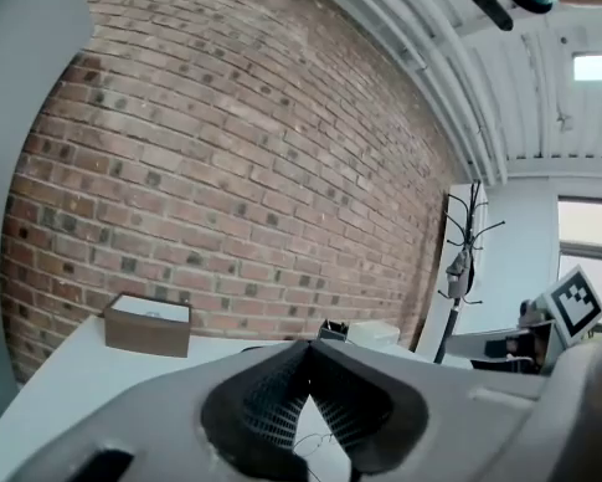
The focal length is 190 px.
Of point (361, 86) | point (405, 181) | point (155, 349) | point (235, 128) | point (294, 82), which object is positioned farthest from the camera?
point (405, 181)

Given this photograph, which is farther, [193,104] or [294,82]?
[294,82]

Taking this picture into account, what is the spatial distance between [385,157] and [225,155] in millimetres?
785

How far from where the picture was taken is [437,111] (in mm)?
1253

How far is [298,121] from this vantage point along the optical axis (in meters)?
0.620

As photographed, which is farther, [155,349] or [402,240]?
[402,240]

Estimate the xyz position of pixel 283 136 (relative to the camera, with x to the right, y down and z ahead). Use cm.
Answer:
(-6.1, -36.0, 59.8)

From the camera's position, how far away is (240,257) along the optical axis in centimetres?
55.7

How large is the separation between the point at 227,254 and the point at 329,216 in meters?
0.398

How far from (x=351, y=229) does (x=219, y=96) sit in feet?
2.267

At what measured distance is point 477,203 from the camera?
1050mm

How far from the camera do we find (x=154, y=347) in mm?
332

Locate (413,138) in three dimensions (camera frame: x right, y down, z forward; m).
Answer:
(0.742, -0.688, 1.045)

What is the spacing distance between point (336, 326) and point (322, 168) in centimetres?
58.0

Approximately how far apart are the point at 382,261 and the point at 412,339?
0.884 metres

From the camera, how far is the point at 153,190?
42.0 centimetres

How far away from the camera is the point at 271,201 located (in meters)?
0.596

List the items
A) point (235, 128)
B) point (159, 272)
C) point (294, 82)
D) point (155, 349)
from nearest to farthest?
1. point (155, 349)
2. point (159, 272)
3. point (235, 128)
4. point (294, 82)

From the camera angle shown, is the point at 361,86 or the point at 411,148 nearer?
the point at 361,86

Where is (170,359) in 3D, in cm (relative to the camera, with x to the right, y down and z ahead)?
(-30.7, 27.4, 34.3)

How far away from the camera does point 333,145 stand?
0.706 meters

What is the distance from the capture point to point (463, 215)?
1129 millimetres

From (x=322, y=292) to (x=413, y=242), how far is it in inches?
30.11
